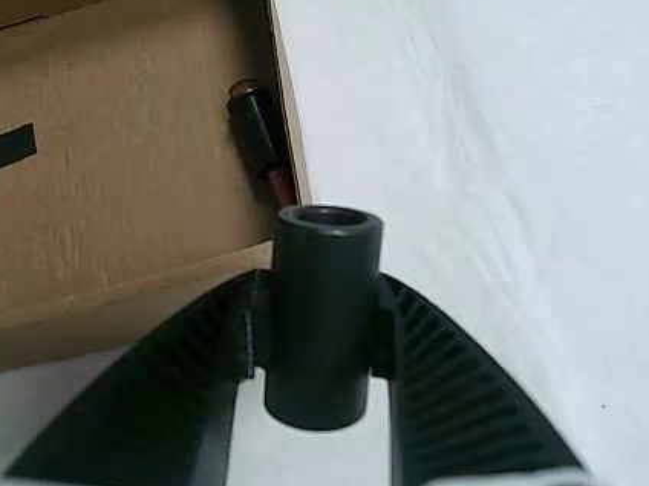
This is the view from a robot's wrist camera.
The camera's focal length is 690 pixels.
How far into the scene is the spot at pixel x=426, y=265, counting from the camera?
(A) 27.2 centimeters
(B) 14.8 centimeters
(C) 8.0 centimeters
(A)
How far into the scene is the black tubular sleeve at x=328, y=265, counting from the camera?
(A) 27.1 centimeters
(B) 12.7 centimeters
(B)
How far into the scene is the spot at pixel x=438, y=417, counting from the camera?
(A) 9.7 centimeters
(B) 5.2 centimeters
(A)
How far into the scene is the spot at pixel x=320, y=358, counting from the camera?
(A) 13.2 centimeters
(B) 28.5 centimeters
(A)
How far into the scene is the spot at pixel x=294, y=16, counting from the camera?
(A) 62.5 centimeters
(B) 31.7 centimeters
(B)
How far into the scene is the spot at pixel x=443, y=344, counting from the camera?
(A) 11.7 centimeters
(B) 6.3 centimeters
(A)
